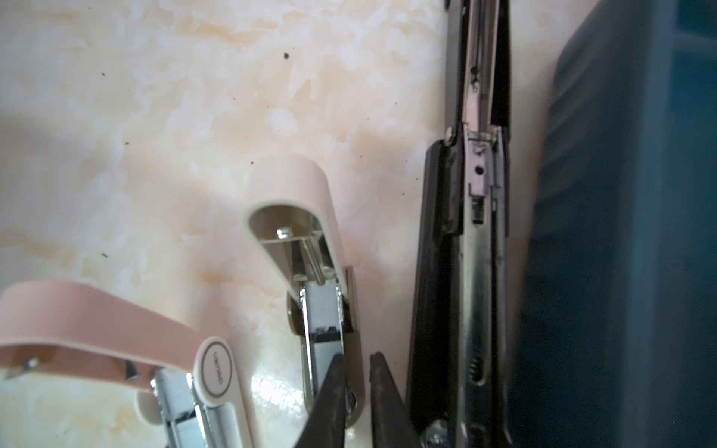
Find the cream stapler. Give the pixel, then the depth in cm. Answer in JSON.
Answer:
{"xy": [310, 272], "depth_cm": 9.6}

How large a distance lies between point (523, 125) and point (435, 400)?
133 millimetres

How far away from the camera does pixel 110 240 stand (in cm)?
13.3

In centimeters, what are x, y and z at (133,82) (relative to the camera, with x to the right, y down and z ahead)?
(-13.0, -7.7, 14.5)

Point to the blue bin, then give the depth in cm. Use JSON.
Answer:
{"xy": [621, 232], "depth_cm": 6.4}

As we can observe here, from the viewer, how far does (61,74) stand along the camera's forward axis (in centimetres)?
14.8

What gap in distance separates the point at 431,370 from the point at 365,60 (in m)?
0.152

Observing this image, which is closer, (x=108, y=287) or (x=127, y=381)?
(x=127, y=381)

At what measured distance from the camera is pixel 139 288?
0.422ft

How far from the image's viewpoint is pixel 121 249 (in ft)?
0.432

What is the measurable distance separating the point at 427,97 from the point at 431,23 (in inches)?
1.69

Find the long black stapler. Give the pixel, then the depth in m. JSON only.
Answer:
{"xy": [461, 272], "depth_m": 0.099}

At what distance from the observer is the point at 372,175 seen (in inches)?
5.20

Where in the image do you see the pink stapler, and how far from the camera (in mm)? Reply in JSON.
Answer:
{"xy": [97, 321], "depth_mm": 70}

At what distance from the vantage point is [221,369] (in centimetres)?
11.0

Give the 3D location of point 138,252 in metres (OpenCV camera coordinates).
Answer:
(-0.114, 0.014, 0.131)

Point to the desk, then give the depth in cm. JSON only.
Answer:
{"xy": [155, 115], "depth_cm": 14.2}

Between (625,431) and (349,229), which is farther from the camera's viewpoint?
(349,229)

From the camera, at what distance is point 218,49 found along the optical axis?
0.146m

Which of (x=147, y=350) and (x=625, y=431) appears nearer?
(x=625, y=431)

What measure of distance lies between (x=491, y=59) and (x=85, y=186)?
21.5 centimetres

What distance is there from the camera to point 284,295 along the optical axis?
125mm
